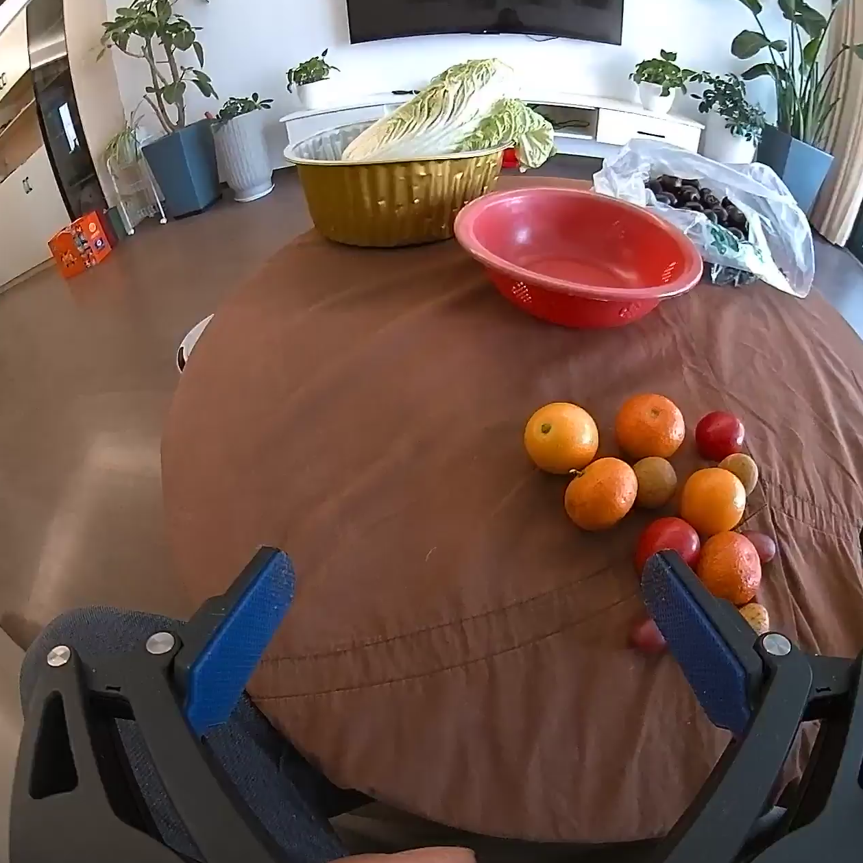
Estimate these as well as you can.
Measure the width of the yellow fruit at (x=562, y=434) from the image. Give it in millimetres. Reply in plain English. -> Measured across, the yellow fruit at (x=562, y=434) comes to 38 millimetres.
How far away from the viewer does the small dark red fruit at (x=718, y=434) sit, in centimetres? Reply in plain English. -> The distance from the camera to the small dark red fruit at (x=718, y=434) is 21.6 centimetres.
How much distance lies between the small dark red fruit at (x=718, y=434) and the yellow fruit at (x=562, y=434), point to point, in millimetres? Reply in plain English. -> The distance from the small dark red fruit at (x=718, y=434) to the yellow fruit at (x=562, y=434) is 101 millimetres.
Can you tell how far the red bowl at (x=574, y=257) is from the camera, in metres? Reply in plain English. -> The z-distance from the camera to the red bowl at (x=574, y=257) is 0.368 metres.
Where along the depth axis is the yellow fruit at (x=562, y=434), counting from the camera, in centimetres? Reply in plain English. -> The yellow fruit at (x=562, y=434) has a depth from the camera of 20.3 centimetres.
